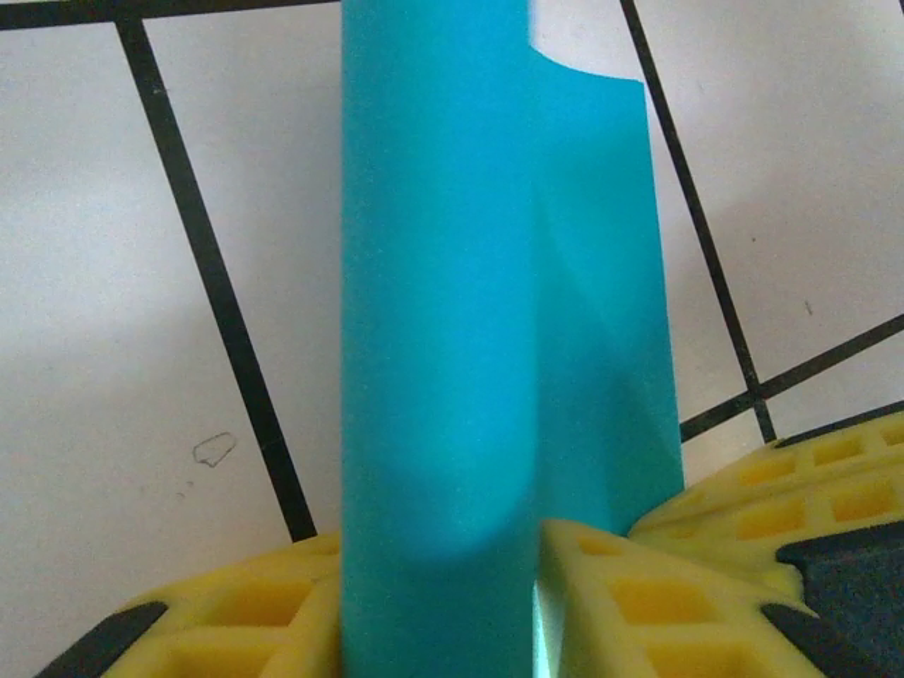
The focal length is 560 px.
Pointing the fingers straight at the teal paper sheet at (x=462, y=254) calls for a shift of 0.0cm to the right and 5.4cm up.
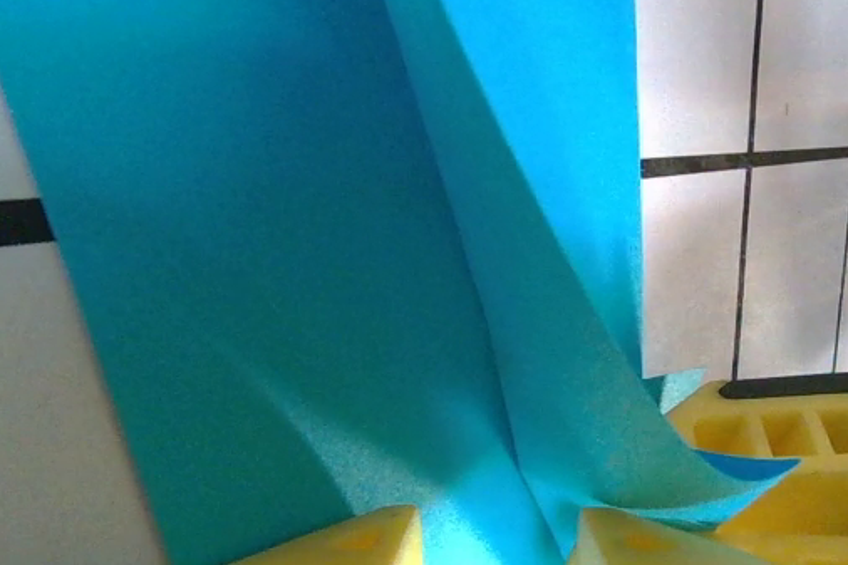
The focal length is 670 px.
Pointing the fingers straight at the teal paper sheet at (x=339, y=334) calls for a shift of 2.0cm to the left and 3.1cm up.
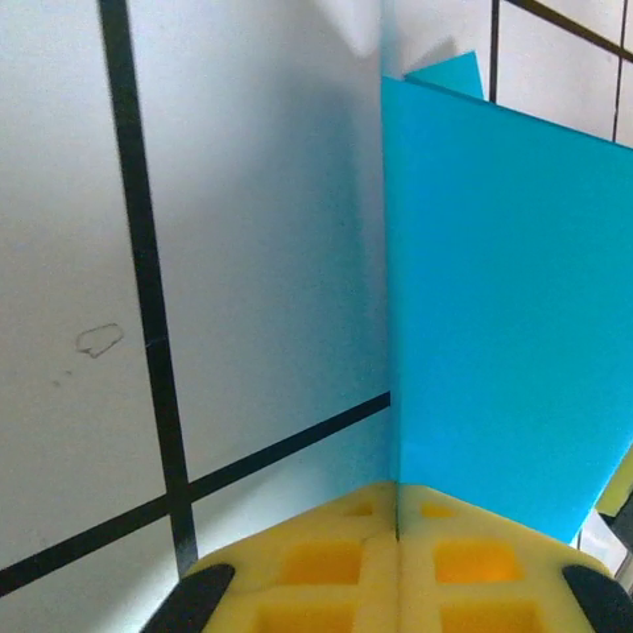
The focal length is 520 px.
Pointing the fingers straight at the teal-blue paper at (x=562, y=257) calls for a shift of 3.2cm to the right and 3.9cm up.
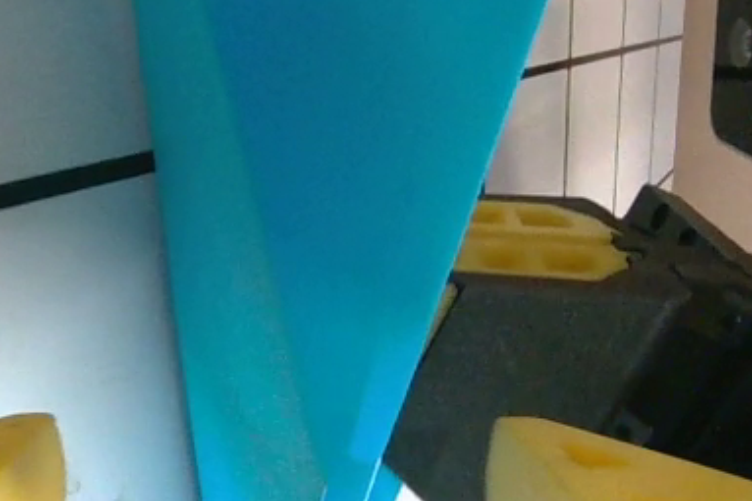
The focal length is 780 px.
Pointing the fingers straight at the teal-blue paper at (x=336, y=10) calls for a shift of 0.9cm to the right and 4.5cm up.
